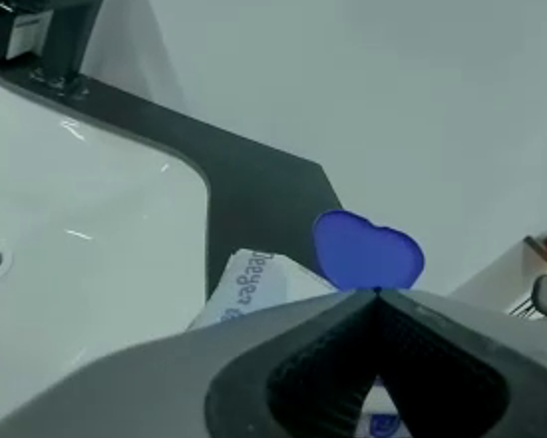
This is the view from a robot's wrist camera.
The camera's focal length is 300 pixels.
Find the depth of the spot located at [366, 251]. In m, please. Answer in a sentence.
The photo places the spot located at [366, 251] at a depth of 0.273 meters.

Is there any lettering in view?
Yes, on a pale item.

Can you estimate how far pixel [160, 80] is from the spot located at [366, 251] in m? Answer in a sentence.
The spot located at [366, 251] and pixel [160, 80] are 0.355 meters apart.

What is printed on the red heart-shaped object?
The heart-shaped object is blue, with no visible print.

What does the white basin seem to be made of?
Glossy ceramic, it seems.

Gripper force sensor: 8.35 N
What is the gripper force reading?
The gripper force sensor reads 8.35 N.

